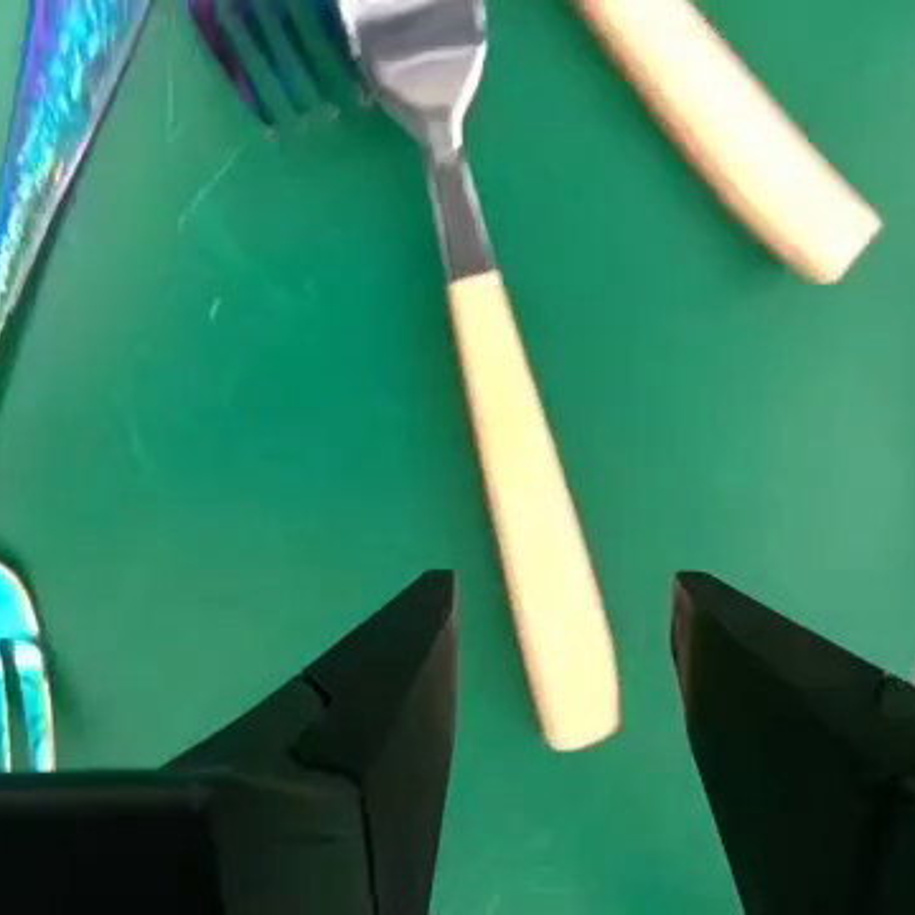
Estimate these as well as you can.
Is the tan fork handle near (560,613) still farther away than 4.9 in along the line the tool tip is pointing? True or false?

false

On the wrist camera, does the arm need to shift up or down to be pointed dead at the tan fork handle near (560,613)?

Down, as the camera sees it.

